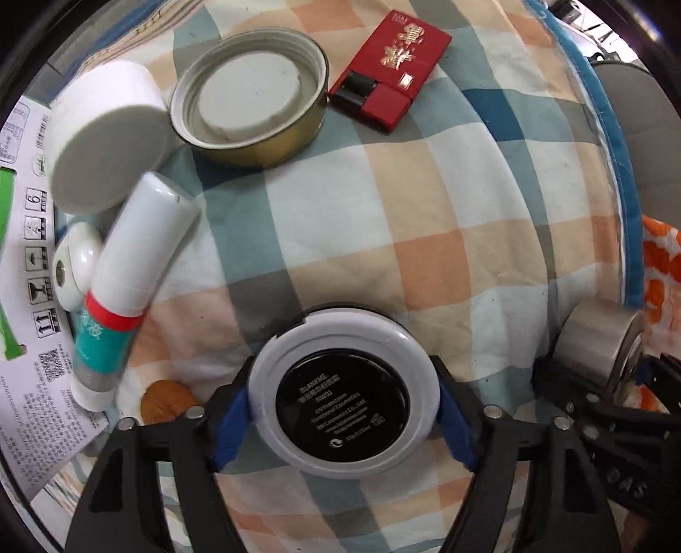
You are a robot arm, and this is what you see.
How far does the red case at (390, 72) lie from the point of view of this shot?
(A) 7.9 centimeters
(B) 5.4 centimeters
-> (A)
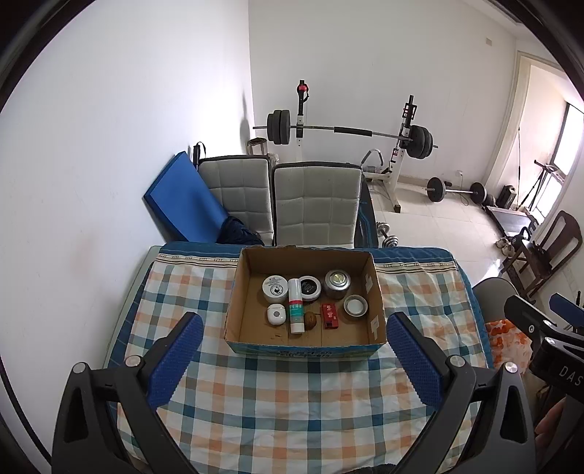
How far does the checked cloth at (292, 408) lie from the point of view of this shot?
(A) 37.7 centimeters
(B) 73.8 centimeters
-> (A)
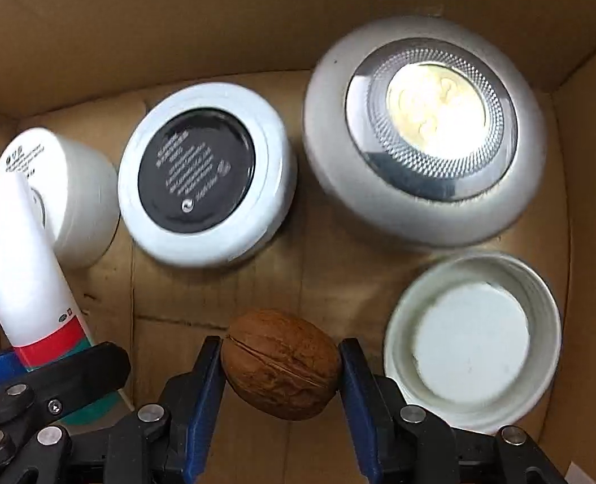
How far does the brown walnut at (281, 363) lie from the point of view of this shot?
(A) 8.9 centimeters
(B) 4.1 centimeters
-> (A)
